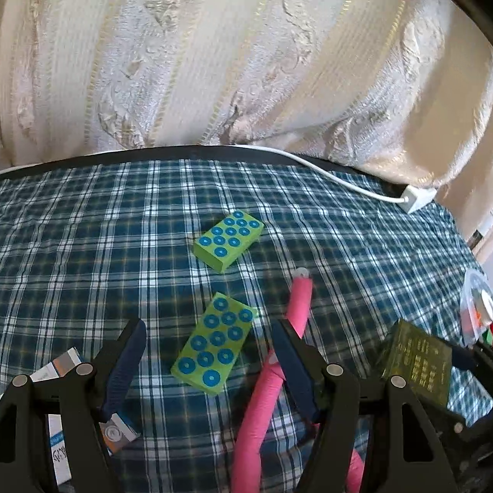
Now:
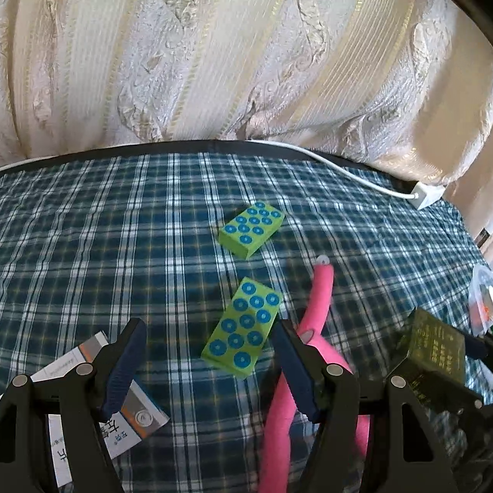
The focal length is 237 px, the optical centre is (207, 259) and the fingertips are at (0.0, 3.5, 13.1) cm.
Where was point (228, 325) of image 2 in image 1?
[198, 343]
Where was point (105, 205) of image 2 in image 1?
[83, 216]
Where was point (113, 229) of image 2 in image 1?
[90, 241]
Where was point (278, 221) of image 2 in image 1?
[256, 231]
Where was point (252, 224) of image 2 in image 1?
[228, 236]
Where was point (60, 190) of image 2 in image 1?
[41, 199]
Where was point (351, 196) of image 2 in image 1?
[337, 201]
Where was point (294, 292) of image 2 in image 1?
[271, 305]
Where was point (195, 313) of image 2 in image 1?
[168, 328]
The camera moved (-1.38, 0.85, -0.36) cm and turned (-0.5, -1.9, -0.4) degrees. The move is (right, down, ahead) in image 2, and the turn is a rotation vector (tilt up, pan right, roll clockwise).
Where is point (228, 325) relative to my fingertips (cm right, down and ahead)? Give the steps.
In image 1: (198, 343)
Lens distortion: small
With the camera's turn undone = (198, 343) rotated by (0.5, 1.9, 0.4) degrees = (205, 341)
Shift in x = 205 - 228 = -23 px
Pixels from centre = 205 - 207 = -2 px
Depth = (focal length * move right - pixels from centre * move ahead) / shift = (237 * (-1.38) - (-2) * (-0.36)) / (-23) = (-327.06 - 0.72) / (-23) = -327.78 / (-23) = 14.3 cm
Right of the camera = (x - centre x) * depth / focal length = (228 - 207) * 14.3 / 237 = 1.3 cm
Down from the camera = (y - centre y) * depth / focal length = (325 - 259) * 14.3 / 237 = 4.0 cm
From the fingertips = (right, down, depth) - fingertips = (1.3, 4.0, 14.3) - (0.0, 3.5, 13.1) = (1.3, 0.5, 1.2) cm
Between the fingers? maybe
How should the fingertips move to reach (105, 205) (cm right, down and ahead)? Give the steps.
In image 1: (83, 216)
Lens distortion: too large to triangulate
Estimated depth ~ 21.5 cm
Right of the camera ~ -10.2 cm
Down from the camera ~ -5.4 cm
From the fingertips = (right, down, depth) - fingertips = (-10.2, -5.4, 21.5) - (0.0, 3.5, 13.1) = (-10.2, -8.9, 8.4) cm
Between the fingers? no
